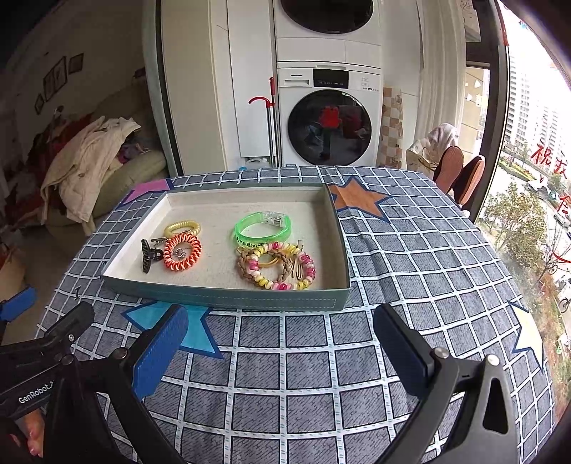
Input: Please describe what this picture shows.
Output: The picture shows a shallow tray of colourful ring-shaped accessories on a dark checked tablecloth with star shapes, between black gripper fingers, with stacked laundry machines and a window in the background.
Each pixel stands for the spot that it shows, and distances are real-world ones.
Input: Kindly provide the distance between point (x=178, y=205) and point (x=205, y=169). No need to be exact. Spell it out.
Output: Thirty-two inches
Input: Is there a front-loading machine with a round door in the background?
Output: Yes, a front-loading machine with a round door is visible in the background.
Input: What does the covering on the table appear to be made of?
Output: Woven fabric
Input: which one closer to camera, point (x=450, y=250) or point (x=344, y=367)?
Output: Point (x=344, y=367)
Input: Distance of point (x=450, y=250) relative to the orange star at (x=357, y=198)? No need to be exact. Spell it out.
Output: Seven inches
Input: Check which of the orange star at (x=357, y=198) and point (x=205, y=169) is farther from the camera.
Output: Point (x=205, y=169)
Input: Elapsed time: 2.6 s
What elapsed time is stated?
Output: 2.6 seconds
